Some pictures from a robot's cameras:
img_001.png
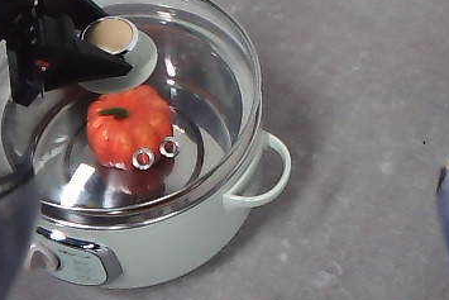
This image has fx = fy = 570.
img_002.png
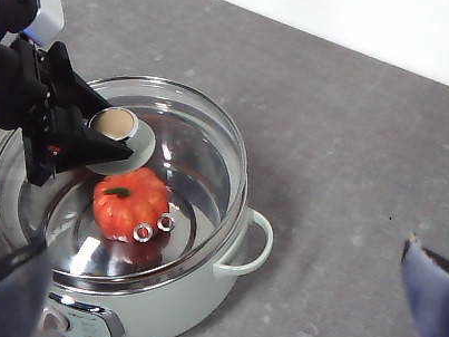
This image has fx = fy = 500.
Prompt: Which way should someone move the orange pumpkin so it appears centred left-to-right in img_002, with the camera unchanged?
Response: right

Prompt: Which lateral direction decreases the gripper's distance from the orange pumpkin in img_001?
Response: left

